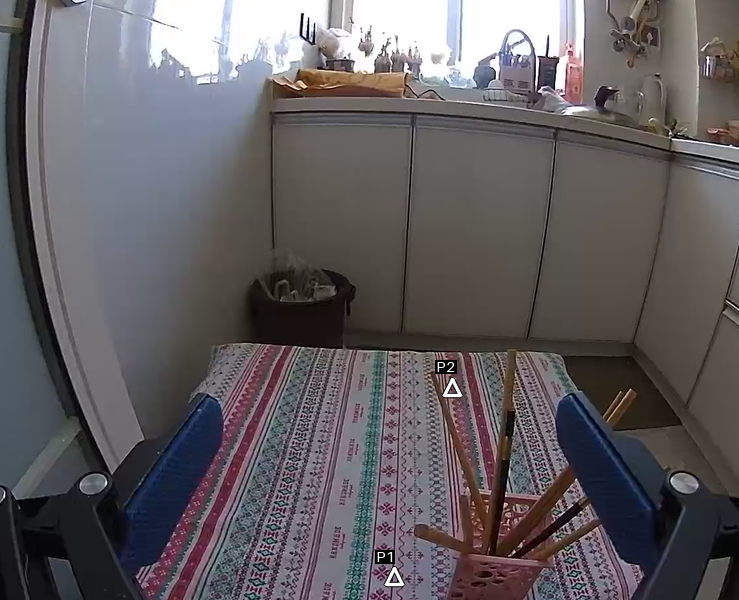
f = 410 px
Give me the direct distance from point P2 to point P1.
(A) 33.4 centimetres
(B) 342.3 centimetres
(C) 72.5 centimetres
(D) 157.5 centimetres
A
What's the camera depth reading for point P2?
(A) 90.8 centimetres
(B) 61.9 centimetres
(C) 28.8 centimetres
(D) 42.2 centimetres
B
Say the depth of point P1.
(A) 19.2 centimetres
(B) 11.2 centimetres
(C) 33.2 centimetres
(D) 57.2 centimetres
C
